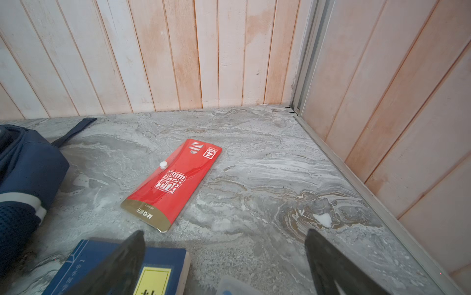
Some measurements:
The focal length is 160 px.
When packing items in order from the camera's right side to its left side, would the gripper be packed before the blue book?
yes
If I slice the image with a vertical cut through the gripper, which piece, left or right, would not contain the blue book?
right
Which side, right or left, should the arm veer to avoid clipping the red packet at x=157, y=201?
right
